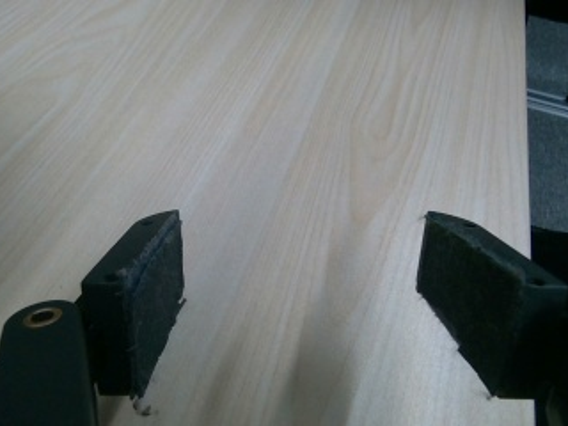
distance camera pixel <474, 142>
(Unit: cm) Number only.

19.7

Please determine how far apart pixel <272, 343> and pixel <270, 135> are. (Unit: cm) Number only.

9.9

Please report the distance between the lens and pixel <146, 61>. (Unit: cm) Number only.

21.2

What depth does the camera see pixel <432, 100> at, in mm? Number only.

212

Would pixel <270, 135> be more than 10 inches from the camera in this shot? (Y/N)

N

